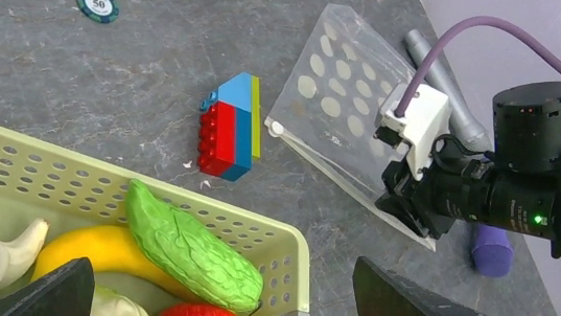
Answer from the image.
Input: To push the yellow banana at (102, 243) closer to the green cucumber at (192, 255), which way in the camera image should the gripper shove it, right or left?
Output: Right.
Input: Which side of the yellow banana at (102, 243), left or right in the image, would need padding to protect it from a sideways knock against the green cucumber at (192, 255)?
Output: Right.
